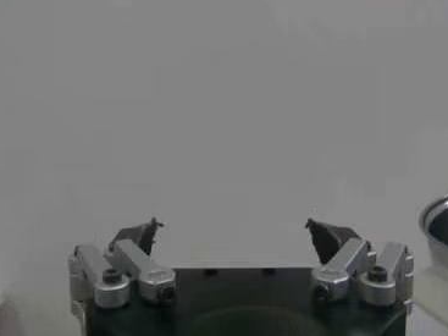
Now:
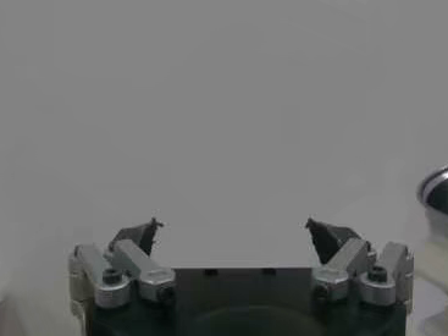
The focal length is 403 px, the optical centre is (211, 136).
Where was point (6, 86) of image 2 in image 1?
[17, 92]
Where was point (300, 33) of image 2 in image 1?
[310, 52]
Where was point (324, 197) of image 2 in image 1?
[327, 215]
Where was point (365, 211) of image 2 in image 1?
[368, 231]
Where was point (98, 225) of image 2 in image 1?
[101, 233]
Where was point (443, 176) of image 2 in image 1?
[446, 204]
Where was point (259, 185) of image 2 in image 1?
[263, 200]
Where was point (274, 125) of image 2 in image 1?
[279, 141]
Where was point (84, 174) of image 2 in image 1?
[90, 182]
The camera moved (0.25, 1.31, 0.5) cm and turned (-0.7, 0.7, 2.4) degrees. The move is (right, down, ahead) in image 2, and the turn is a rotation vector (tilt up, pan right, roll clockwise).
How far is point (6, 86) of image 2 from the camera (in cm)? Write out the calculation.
Same point in image 1: (17, 92)
Lens distortion: small
Corrected for the turn = (17, 92) rotated by (0.7, -0.7, -2.4) degrees = (9, 95)
Shift in y = 95 - 86 = 9 px, too small to triangulate
Depth: about 61.8 cm
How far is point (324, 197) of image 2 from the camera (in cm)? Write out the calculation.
Same point in image 1: (327, 215)
Lens distortion: small
Corrected for the turn = (327, 215) rotated by (0.7, -0.7, -2.4) degrees = (325, 205)
Shift in y = 205 - 197 = 8 px, too small to triangulate
Depth: about 63.8 cm
